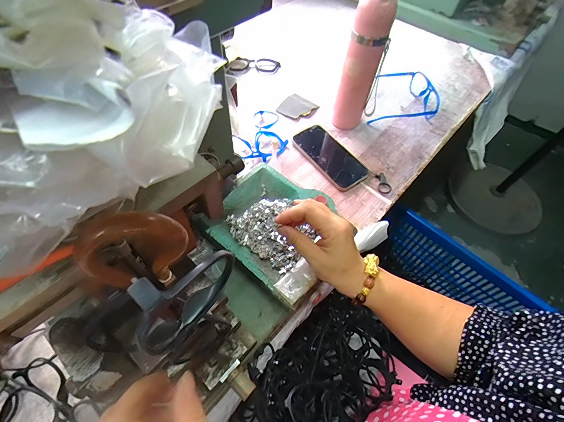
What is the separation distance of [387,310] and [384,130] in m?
0.421

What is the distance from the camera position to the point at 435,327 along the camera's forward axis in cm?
33.0

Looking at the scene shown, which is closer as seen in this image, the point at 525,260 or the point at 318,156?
the point at 318,156

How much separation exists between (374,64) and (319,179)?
0.223 metres

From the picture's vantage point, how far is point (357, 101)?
0.574 metres

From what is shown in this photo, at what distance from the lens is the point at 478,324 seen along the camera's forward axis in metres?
0.323

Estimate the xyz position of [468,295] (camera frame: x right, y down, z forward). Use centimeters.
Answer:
(61.6, 28.1, 95.3)

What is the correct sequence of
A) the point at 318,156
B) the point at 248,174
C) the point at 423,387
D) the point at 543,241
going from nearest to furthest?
the point at 423,387 → the point at 248,174 → the point at 318,156 → the point at 543,241

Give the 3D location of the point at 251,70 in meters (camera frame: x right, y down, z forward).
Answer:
(-0.078, -0.355, 0.728)

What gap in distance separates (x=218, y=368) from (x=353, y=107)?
1.696ft

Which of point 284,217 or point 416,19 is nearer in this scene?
point 284,217

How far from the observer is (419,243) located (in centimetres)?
97.8

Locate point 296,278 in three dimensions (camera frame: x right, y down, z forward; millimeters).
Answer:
(18, 86, 364)

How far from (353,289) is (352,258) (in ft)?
0.127

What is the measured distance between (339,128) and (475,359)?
47.5 cm

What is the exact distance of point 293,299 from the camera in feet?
1.138

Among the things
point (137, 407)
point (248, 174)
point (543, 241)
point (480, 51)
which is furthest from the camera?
point (543, 241)

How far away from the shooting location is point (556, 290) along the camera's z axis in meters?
1.261

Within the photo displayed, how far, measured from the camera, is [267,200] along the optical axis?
0.436 m

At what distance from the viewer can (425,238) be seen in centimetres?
93.9

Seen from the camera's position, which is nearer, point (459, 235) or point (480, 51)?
point (480, 51)

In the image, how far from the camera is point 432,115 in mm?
637

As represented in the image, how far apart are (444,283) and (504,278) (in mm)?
206
